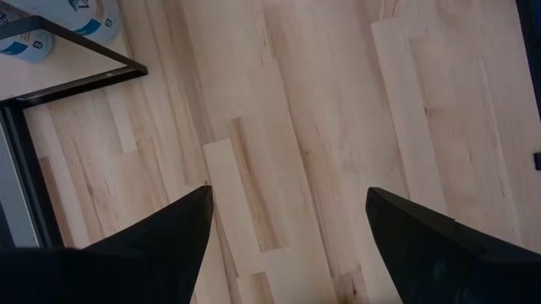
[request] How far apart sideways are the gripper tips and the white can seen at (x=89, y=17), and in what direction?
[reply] left by 8.5 in
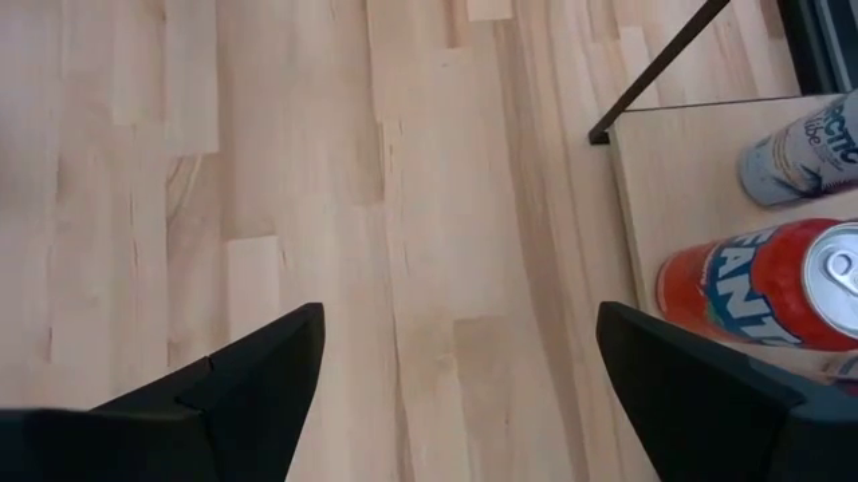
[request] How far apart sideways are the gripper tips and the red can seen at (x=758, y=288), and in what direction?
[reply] right by 6.1 in
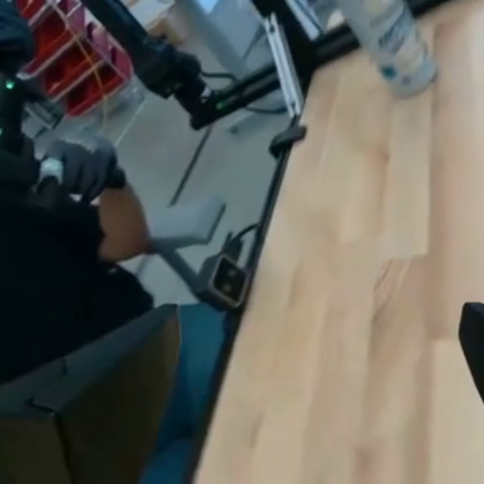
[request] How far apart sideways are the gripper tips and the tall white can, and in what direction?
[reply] right by 4.9 in
